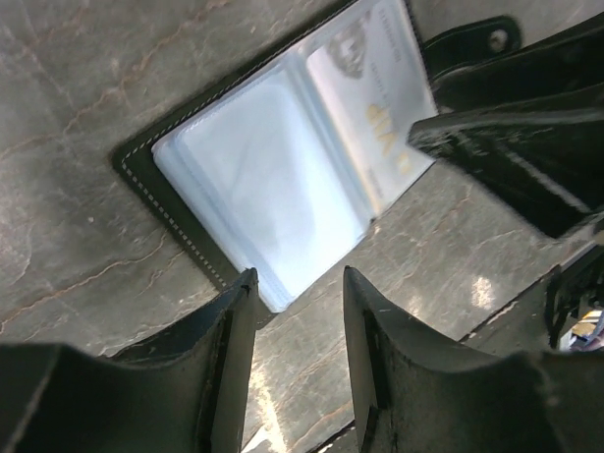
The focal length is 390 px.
<question>please estimate depth for pixel [259, 254]
[millimeters] Answer in a sentence.</question>
<answer>The depth of pixel [259, 254] is 172 mm.</answer>
<question>Okay, how far behind pixel [306, 32] does pixel [424, 63] sit? [millimeters] Answer in a sentence.</question>
<answer>In this image, pixel [424, 63] is behind pixel [306, 32] by roughly 37 mm.</answer>
<question>Could you estimate how much farther pixel [420, 178] is from the camera than pixel [223, 101]? [millimeters] Answer in a sentence.</question>
<answer>The offset in depth of pixel [420, 178] relative to pixel [223, 101] is 83 mm.</answer>
<question>distance from pixel [306, 32] to pixel [424, 63]? [millimeters] Answer in a sentence.</question>
<answer>Between pixel [306, 32] and pixel [424, 63], the distance is 73 mm.</answer>
<question>Give me the range from the camera to pixel [405, 174]. [millimeters] Answer in a sentence.</question>
<answer>The depth of pixel [405, 174] is 212 mm.</answer>
